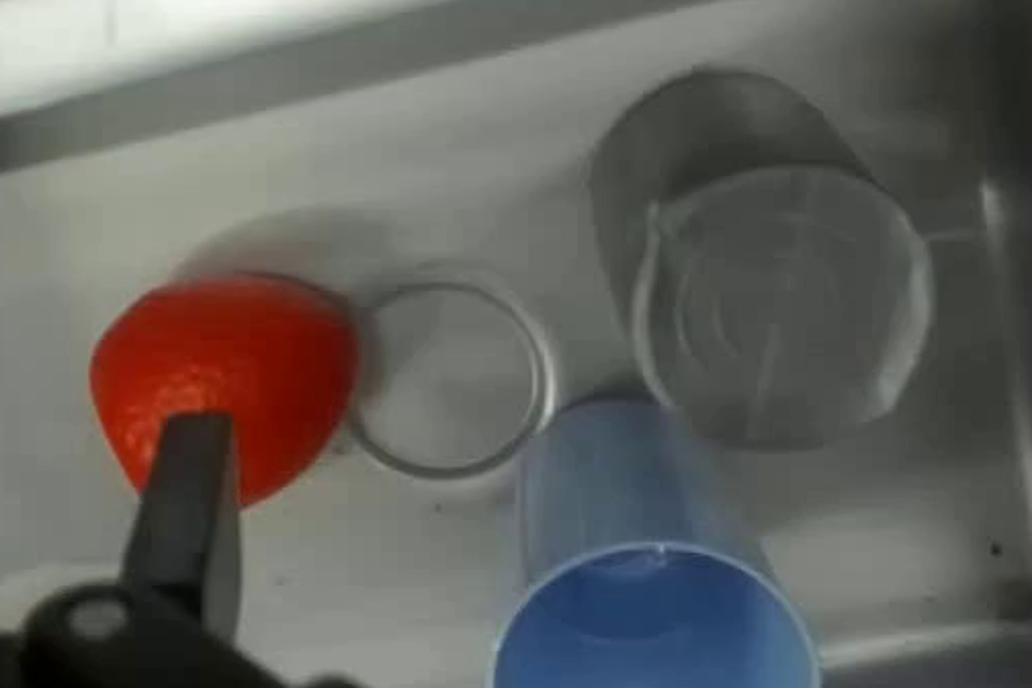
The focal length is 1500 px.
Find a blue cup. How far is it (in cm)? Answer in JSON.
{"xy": [656, 676], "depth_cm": 23.0}
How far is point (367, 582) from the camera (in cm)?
29.5
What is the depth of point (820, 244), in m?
0.200
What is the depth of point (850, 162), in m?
0.207
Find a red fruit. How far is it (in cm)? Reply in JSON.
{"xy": [228, 345], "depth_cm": 24.9}
